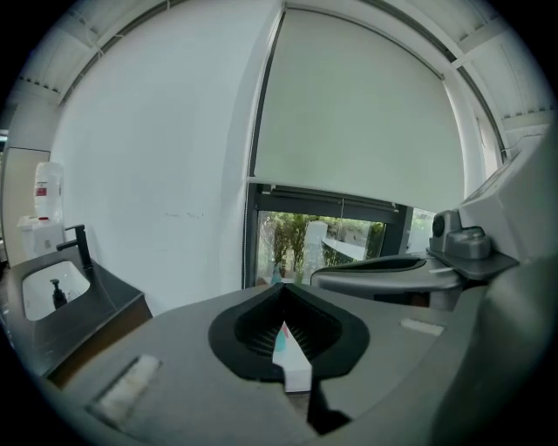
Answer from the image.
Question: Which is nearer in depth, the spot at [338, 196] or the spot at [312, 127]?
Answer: spot at [312, 127]

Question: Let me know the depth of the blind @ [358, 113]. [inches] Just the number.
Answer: 15.7

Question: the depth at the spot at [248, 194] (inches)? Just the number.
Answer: 18.5

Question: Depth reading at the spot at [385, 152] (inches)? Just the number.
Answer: 16.6

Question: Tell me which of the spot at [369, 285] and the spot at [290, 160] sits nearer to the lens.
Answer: spot at [369, 285]

